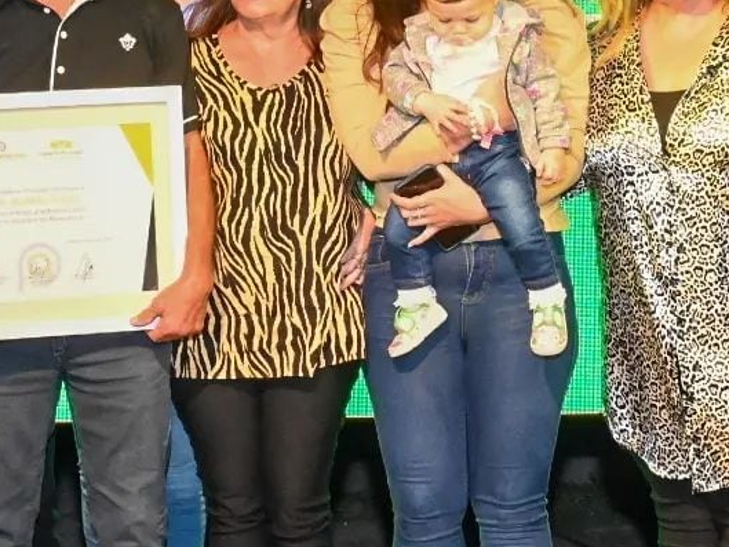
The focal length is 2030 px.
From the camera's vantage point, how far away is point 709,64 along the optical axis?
3.94 meters

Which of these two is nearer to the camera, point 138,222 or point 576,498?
point 138,222

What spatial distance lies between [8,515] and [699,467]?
134 centimetres

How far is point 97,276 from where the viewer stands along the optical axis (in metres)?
3.82

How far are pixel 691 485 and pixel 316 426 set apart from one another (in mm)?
754

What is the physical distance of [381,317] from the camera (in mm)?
3940

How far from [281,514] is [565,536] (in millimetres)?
3240

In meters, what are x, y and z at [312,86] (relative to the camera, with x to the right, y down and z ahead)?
(-0.10, -0.37, 4.00)

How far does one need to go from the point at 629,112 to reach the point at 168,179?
0.89m

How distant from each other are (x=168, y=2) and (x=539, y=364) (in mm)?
994

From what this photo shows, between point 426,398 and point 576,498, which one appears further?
point 576,498

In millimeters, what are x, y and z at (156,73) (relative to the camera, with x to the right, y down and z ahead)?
(-399, -384, 3883)

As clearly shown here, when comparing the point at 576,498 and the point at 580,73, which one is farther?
the point at 576,498

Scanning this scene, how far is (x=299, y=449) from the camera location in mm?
3989

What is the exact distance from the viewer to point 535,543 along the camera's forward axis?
13.0 ft

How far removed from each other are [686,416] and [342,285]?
71 centimetres

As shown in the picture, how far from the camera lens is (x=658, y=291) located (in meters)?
3.99

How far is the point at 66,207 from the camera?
12.6 ft

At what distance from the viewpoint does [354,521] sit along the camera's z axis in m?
7.44

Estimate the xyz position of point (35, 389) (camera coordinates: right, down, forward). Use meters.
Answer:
(-0.64, 0.22, 3.89)

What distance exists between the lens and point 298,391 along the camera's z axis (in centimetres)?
397
